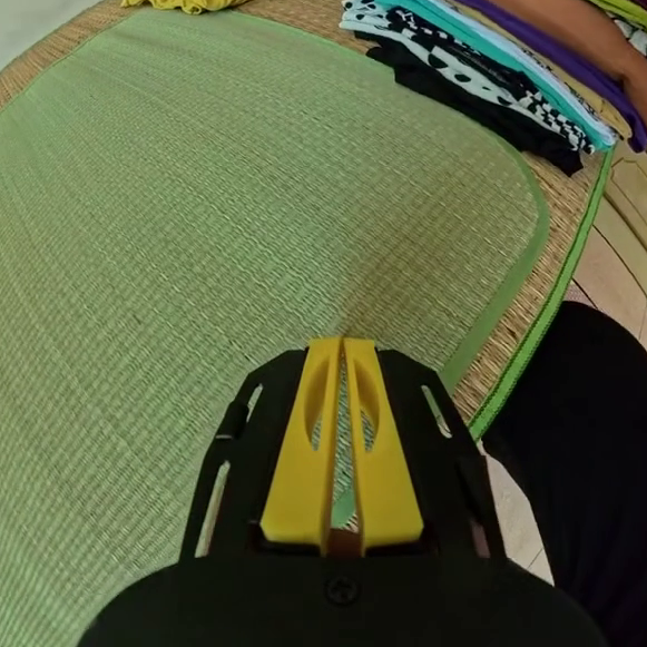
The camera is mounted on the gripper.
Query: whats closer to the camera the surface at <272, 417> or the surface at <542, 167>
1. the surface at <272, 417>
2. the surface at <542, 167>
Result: 1
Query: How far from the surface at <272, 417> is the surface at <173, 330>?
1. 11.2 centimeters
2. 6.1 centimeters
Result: 1
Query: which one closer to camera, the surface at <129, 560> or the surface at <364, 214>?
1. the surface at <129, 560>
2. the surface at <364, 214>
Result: 1
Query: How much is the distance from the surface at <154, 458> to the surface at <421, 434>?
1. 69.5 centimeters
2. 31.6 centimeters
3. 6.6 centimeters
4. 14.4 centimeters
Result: 4
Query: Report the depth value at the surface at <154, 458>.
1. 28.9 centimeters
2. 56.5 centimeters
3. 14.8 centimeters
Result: 3
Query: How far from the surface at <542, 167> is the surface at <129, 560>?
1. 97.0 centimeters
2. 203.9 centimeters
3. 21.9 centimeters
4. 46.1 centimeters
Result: 4
